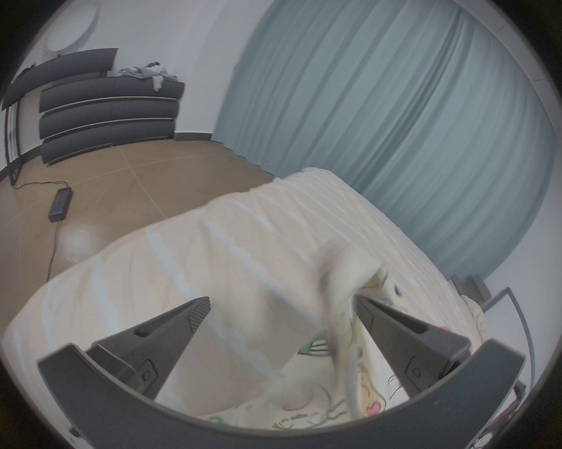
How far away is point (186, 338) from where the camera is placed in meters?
0.063

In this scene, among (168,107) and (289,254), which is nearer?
(289,254)

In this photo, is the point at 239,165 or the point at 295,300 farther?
the point at 239,165

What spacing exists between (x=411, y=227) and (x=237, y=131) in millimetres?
1821

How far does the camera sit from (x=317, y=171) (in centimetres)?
71.5

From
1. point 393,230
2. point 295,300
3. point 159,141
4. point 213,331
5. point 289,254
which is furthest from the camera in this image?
point 159,141

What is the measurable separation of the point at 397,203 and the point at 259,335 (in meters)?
1.260

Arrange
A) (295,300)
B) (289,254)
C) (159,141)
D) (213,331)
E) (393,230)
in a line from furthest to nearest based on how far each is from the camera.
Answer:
1. (159,141)
2. (393,230)
3. (289,254)
4. (295,300)
5. (213,331)

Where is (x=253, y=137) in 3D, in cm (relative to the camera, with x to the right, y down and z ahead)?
(-25.3, -84.0, 133.3)

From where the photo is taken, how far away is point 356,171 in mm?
1038

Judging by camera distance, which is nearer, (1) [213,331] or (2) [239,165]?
(1) [213,331]

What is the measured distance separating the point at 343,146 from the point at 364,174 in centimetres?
26.2

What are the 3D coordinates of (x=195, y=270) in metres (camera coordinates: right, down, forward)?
(-0.087, 0.047, 0.140)

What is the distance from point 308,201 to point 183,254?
31.0cm

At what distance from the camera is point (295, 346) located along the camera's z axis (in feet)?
0.410

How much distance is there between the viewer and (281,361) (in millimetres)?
109

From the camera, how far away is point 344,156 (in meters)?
1.039

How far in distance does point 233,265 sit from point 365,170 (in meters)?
1.173

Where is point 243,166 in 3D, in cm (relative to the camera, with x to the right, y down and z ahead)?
(-34.8, -56.1, 138.8)

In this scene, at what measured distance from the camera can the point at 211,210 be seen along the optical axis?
0.214 meters

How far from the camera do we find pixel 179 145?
45.50 inches

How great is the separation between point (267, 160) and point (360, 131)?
84.5cm

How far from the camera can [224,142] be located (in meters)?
1.501
